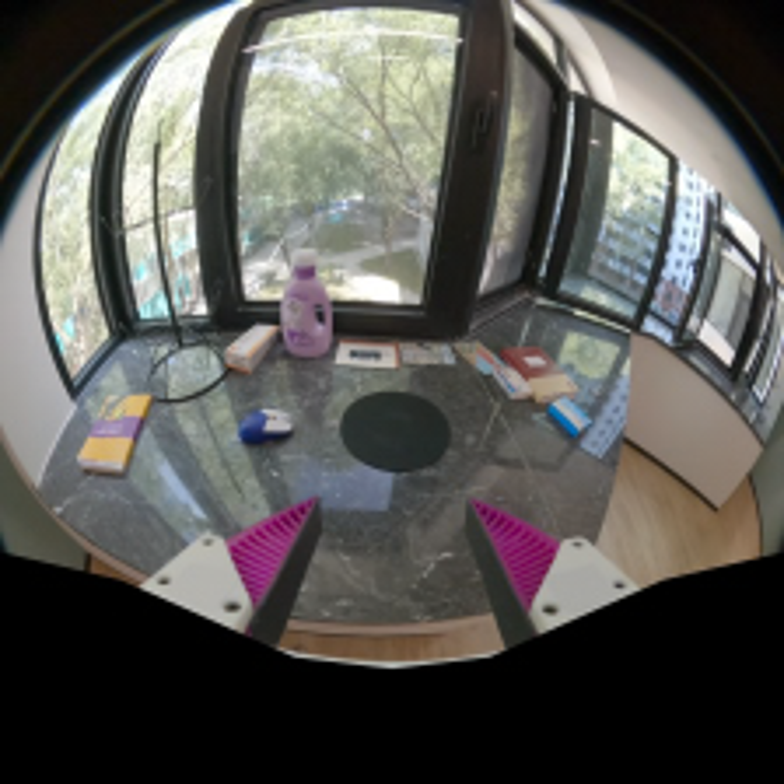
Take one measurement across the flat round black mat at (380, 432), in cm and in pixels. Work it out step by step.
True size ≈ 21.8 cm
Opposite edges: (341, 432), (449, 432)
Size in pixels = 449 - 341 = 108 px
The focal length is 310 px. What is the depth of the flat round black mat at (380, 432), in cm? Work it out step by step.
Depth = focal length · true size / size in pixels = 310 · 21.8 / 108 = 62.6 cm
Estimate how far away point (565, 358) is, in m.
0.907
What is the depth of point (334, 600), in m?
0.341
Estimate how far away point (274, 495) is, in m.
0.463
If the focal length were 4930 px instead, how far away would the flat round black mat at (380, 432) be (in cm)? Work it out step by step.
Depth = focal length · true size / size in pixels = 4930 · 21.8 / 108 = 995.1 cm
